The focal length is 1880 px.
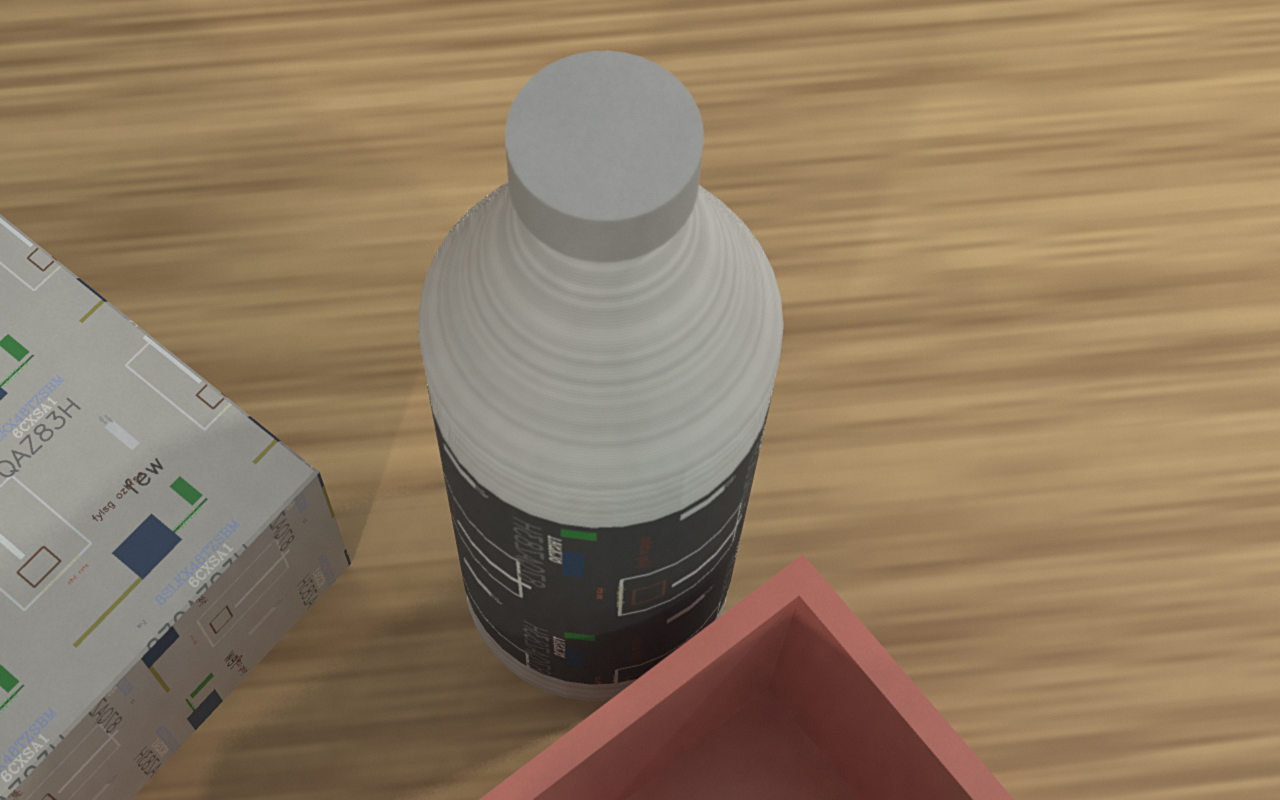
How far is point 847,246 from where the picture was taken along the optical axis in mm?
509

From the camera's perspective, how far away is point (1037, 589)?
0.47m

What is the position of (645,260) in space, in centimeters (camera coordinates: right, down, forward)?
(0.1, -2.2, 29.7)

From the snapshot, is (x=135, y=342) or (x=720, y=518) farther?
(x=135, y=342)

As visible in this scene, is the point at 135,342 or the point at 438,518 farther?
the point at 438,518

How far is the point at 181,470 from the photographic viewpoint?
411 millimetres

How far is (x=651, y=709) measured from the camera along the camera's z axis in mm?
380

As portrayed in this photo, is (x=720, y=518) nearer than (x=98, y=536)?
Yes

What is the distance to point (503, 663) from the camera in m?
0.46

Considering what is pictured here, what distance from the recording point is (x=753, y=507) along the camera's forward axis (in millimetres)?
478

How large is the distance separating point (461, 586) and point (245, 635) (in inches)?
2.22

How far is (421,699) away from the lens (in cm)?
45.5

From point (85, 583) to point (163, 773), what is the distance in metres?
0.07

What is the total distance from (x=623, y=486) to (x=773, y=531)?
154 millimetres

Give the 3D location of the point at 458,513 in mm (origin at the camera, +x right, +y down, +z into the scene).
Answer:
(-37, 23, 386)

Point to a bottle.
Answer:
[599, 379]

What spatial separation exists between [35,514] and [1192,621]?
0.908 feet

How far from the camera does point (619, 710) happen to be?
14.92 inches
